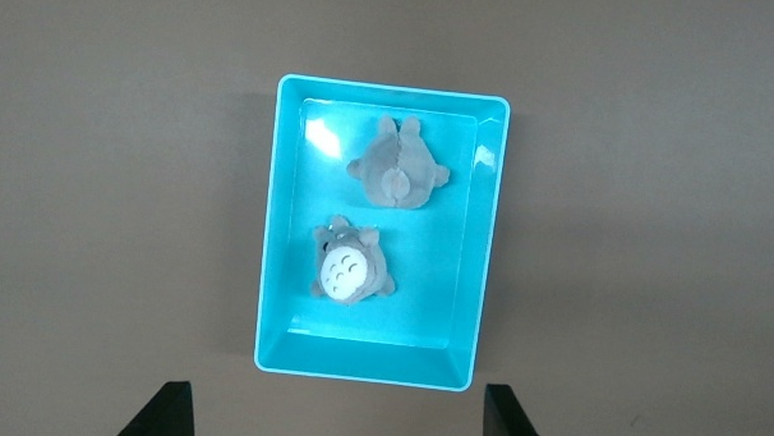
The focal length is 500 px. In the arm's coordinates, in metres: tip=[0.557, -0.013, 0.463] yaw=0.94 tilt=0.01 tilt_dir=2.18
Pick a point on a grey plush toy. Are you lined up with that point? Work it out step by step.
Grey plush toy: pixel (397, 169)
Going straight down, the gripper lands at: (359, 252)
Error right in the picture ~ 0.042 m
Error up in the picture ~ 0.091 m
Picture right, in the arm's axes = (cos(yaw), sin(yaw)) = (cos(0.94), sin(0.94)) = (0.590, 0.808)
Picture up, in the arm's axes = (-sin(yaw), cos(yaw)) = (-0.808, 0.590)
Move = error right * picture right + error up * picture up = 0.042 * (0.590, 0.808) + 0.091 * (-0.808, 0.590) = (-0.049, 0.088) m
Target = tip + move = (0.557, -0.013) + (-0.049, 0.088) = (0.508, 0.075) m
Length of the move = sqrt((-0.049)**2 + 0.088**2) = 0.101 m
Lined up (within 0.02 m)? 0.101 >= 0.02, so no
